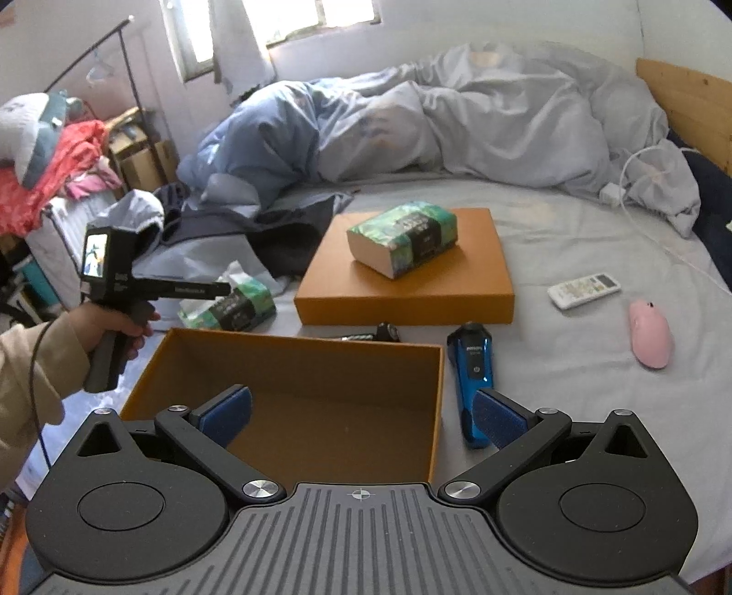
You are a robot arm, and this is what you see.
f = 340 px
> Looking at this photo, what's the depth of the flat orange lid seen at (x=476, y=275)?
0.437 metres
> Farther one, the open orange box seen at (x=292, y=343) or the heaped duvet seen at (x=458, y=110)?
The heaped duvet
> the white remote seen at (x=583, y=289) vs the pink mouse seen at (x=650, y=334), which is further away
The white remote
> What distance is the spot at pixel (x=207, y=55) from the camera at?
1.111 metres
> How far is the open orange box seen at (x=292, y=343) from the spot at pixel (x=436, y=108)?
0.785 metres
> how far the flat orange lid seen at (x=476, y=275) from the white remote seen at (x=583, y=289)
0.170 metres
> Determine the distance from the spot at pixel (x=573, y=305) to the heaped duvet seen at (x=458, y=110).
0.623 metres
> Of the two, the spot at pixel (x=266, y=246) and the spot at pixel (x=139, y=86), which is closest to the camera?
The spot at pixel (x=266, y=246)
